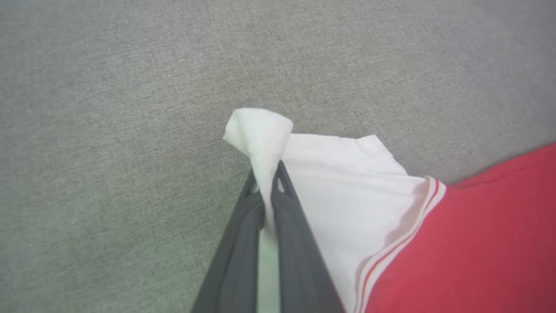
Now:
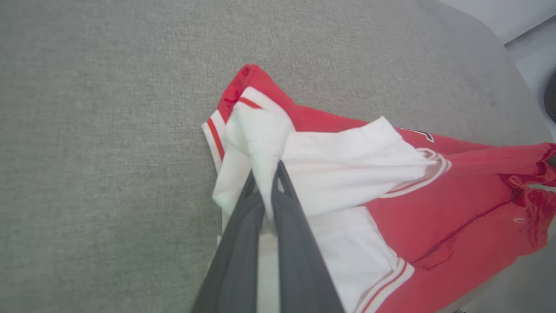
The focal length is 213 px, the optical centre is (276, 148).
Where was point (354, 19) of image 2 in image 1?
[402, 126]
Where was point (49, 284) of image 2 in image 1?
out of view
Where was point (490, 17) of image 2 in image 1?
out of view
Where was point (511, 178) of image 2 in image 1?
out of view
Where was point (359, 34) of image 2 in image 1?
[412, 154]
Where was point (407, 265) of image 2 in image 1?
out of view
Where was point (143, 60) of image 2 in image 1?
out of view
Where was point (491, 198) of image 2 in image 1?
out of view
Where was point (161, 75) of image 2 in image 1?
out of view
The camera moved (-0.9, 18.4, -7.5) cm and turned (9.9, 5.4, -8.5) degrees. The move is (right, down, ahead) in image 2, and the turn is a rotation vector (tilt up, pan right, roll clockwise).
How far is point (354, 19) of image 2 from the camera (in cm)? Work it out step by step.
Match in image 1: (402, 126)
Lens distortion: small
Corrected for the turn = (402, 126) rotated by (-9.9, -5.4, 8.5) degrees = (376, 180)
Parallax in y = 180 − 19 = 161 px
Pixels from centre = 180 − 148 = 32 px
Depth = (focal length × move down − pixels from centre × move ahead) ÷ parallax = (213 × 18.4 − 32 × (-7.5)) ÷ 161 = (3919.2 − (-240)) ÷ 161 = 4159.2 ÷ 161 = 25.8 cm
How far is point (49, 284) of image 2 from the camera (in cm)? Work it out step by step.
Match in image 1: out of view, so can't triangulate
Estimated depth ≈ 10.3 cm
